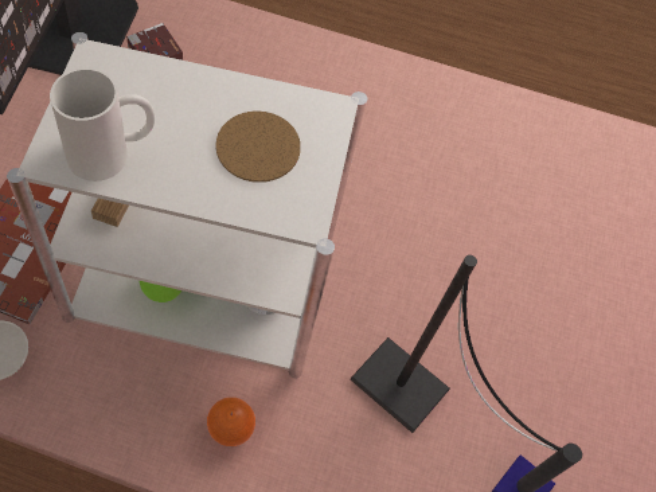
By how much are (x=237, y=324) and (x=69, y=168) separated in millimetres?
443

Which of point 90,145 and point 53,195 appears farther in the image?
point 53,195

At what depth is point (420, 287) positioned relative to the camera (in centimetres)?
138.3

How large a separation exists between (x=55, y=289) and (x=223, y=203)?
0.370m

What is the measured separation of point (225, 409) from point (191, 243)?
24.1 centimetres

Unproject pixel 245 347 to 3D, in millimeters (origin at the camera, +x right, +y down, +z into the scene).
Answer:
(-127, 157, 1285)

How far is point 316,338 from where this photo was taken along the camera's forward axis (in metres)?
1.317

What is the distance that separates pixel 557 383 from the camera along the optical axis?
1.330 meters

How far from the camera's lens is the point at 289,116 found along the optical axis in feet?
3.345

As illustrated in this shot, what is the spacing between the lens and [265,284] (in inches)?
44.23

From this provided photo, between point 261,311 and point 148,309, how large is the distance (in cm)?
17.8

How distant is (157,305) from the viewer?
1.300 m

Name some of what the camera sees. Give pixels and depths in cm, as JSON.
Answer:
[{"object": "book", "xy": [6, 256], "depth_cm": 130.2}, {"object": "mug", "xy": [97, 135], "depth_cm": 87.1}, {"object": "coaster", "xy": [258, 147], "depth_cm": 98.7}]

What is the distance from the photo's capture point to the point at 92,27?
1.557 metres

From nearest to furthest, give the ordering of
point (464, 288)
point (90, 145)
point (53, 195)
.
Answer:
point (90, 145)
point (464, 288)
point (53, 195)

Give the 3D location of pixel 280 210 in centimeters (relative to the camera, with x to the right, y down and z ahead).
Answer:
(-5.5, -4.1, 95.3)

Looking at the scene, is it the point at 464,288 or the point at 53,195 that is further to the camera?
the point at 53,195

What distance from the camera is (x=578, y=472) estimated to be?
1265 millimetres
